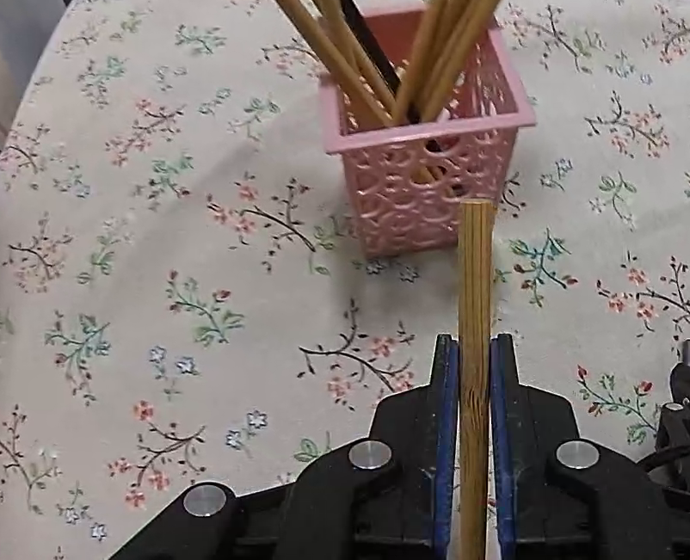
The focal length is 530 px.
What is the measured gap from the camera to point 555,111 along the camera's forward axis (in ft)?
0.974

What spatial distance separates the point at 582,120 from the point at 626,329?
0.137 metres

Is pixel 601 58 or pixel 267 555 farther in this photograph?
pixel 601 58

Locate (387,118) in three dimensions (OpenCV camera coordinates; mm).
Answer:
(16, -67, 213)

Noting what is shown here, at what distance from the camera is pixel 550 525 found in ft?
0.221

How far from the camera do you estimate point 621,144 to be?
28.1cm

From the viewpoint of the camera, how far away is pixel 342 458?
8.3cm

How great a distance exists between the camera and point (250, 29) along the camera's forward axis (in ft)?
1.124

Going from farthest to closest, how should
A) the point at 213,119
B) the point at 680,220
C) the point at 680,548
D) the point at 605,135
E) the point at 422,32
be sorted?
the point at 213,119
the point at 605,135
the point at 680,220
the point at 422,32
the point at 680,548

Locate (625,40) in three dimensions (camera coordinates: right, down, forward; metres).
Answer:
(0.192, -0.169, 0.308)

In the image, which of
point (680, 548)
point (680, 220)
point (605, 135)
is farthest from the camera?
point (605, 135)

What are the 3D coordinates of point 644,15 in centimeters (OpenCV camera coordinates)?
(21.3, -19.5, 30.8)

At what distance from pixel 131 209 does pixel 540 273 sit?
0.237 metres

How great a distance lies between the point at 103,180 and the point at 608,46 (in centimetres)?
35.3

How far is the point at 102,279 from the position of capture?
286 mm

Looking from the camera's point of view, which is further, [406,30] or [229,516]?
[406,30]

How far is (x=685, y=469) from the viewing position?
0.120m

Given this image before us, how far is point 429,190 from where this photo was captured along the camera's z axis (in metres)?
0.219

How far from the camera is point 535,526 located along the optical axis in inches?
2.65

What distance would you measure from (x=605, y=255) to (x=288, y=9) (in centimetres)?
19.8

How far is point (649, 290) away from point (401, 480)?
223 millimetres

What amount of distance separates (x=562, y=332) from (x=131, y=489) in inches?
9.19

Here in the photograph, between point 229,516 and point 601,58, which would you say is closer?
point 229,516
